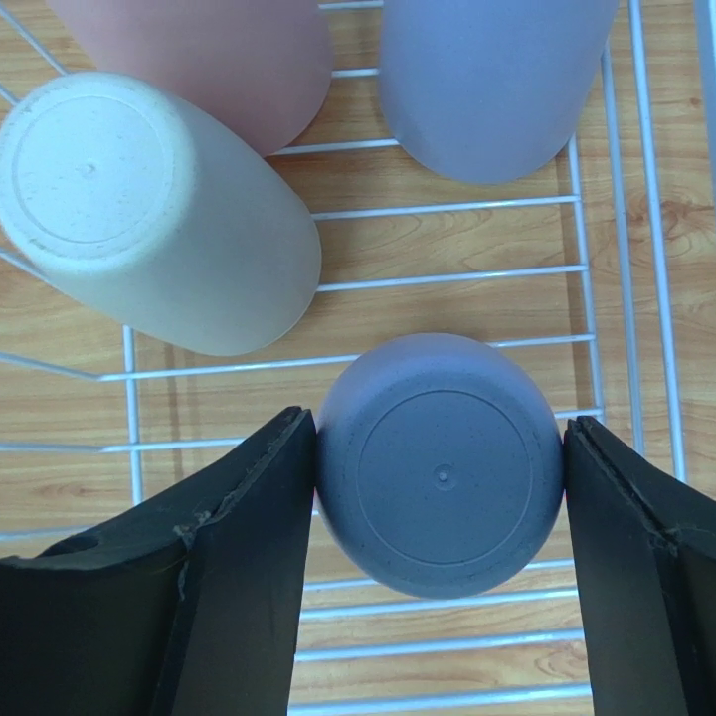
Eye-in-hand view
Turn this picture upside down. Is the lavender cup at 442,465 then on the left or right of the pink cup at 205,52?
left
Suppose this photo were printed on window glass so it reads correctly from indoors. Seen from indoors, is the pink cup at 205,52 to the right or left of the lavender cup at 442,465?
left
